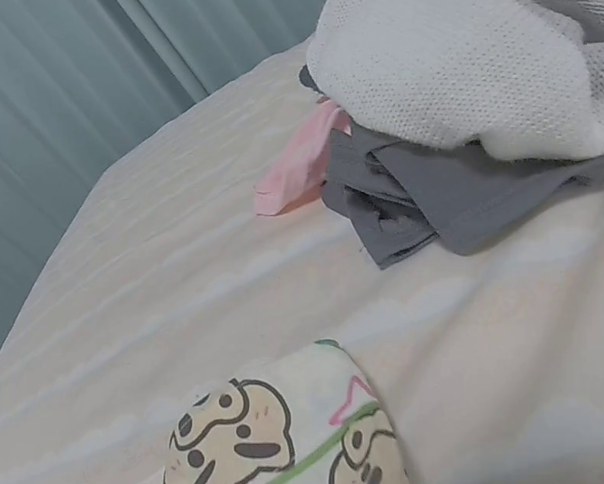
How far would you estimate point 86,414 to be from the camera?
21.9 centimetres

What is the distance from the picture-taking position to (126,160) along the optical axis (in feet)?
3.067

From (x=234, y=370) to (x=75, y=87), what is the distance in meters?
1.274

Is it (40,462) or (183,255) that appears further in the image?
(183,255)

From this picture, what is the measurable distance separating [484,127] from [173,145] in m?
0.641

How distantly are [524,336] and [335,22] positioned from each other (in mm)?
176

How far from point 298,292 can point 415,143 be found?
86 millimetres

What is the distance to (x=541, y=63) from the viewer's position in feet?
0.427

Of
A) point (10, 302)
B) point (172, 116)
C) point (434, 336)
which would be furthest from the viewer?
point (10, 302)

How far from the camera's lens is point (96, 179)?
1298 millimetres

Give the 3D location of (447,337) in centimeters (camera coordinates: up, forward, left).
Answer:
(-3.1, 13.2, -5.1)

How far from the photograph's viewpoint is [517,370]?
0.356ft

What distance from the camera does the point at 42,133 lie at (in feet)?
3.899

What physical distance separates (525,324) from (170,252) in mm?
278

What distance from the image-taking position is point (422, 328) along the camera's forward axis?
141 mm

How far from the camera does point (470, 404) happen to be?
0.108 metres

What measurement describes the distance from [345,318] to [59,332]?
0.332 metres

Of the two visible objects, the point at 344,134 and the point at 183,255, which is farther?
the point at 183,255

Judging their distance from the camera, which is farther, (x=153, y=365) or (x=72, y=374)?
(x=72, y=374)

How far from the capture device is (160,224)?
40.3 centimetres

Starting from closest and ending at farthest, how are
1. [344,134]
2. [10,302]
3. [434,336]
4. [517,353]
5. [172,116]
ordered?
[517,353]
[434,336]
[344,134]
[172,116]
[10,302]

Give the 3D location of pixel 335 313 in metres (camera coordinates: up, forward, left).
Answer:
(-0.030, 0.171, -0.015)

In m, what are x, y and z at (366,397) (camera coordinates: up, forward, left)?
(-0.049, 0.121, -0.021)
